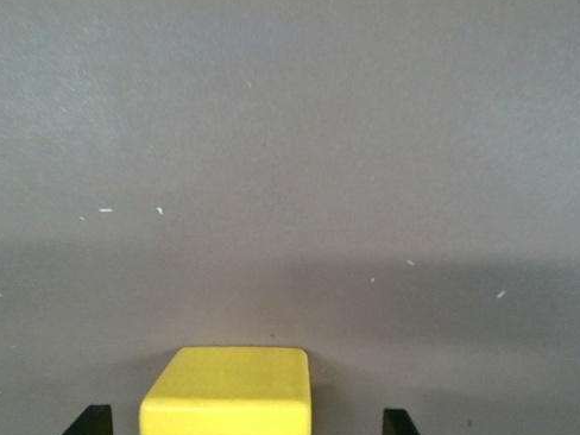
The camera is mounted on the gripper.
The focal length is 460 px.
### For the yellow block at pixel 225,417, what's the left/right correction for the gripper?
6 millimetres left.

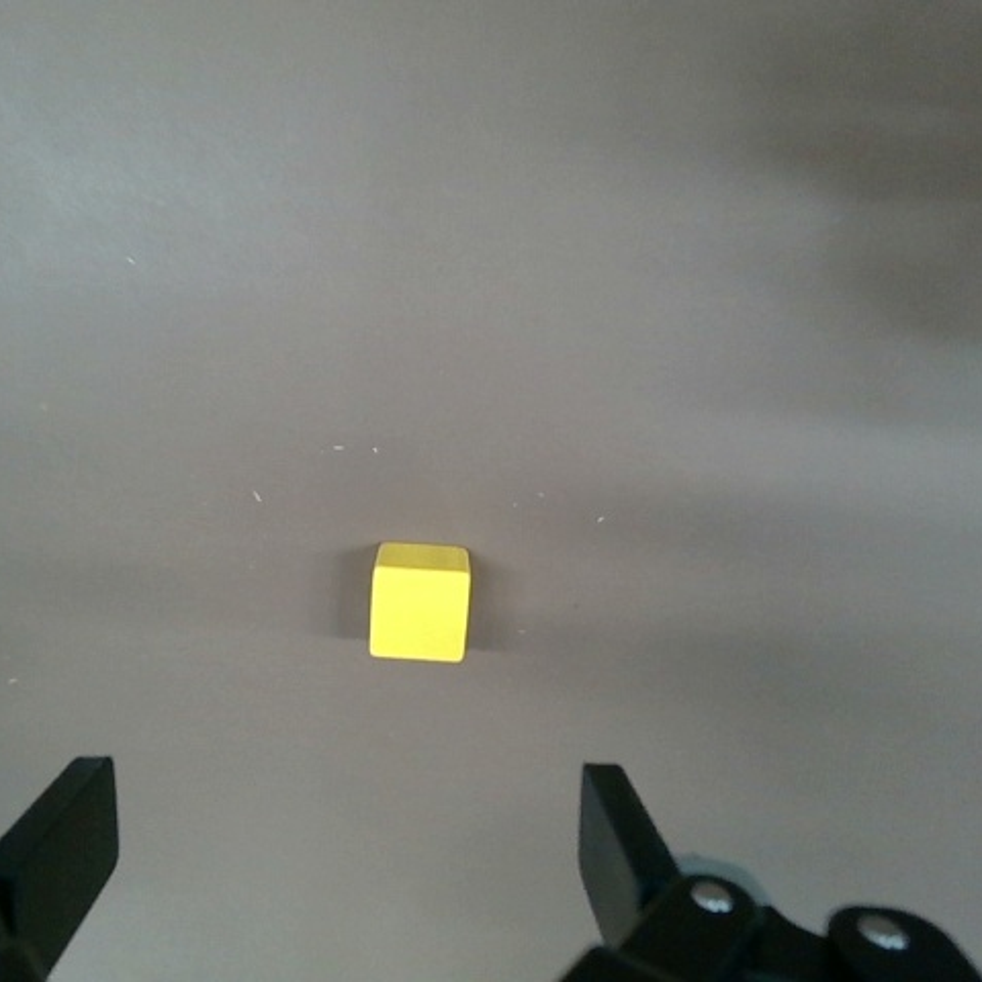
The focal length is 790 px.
### For the yellow block at pixel 418,582, what's the left/right correction for the gripper?
18 millimetres right.

